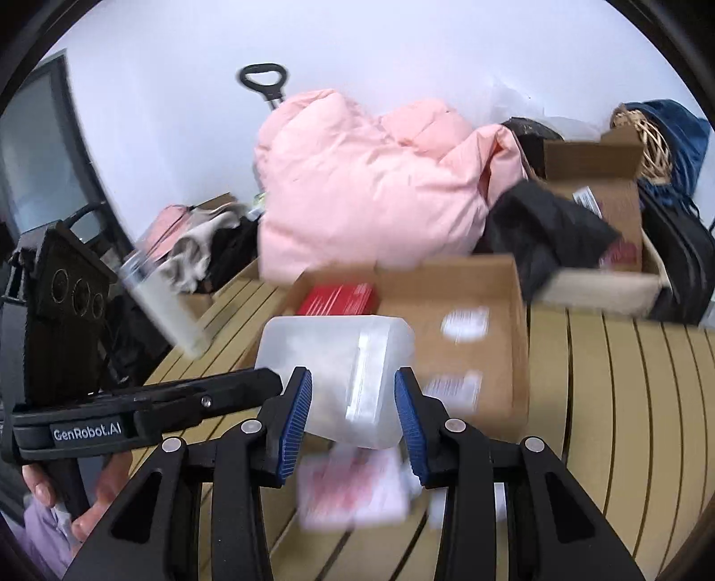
The camera sees the point at x=196, y=141 at a depth of 1025 millimetres.
A straight line from the point at x=341, y=396 to the point at x=196, y=141 would be 1445 millimetres long.
By my estimate, the point at x=216, y=472 is 53 millimetres from the camera.
Seen from the camera, the point at x=341, y=396 lies at a depth of 138 millimetres.
From the viewpoint of this photo, the point at x=355, y=409 is 134 millimetres away.
The camera depth at the point at x=283, y=267 is 458 millimetres.
